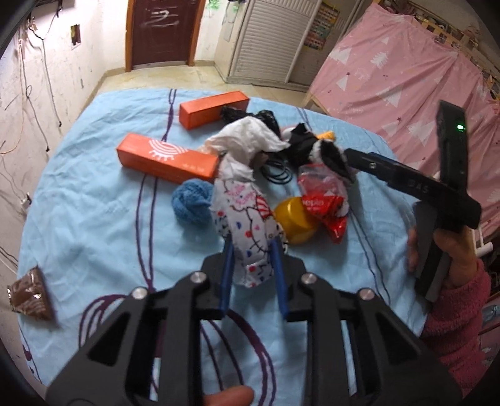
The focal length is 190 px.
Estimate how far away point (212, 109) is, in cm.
20.1
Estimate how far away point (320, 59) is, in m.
1.92
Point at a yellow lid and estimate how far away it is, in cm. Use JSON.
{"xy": [295, 223], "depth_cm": 14.3}
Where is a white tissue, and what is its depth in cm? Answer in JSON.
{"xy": [247, 134], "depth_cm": 14.7}
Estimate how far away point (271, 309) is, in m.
0.12
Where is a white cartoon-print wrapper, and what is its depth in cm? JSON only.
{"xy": [242, 225], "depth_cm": 11.2}
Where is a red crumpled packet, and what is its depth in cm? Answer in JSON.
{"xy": [325, 200], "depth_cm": 13.8}
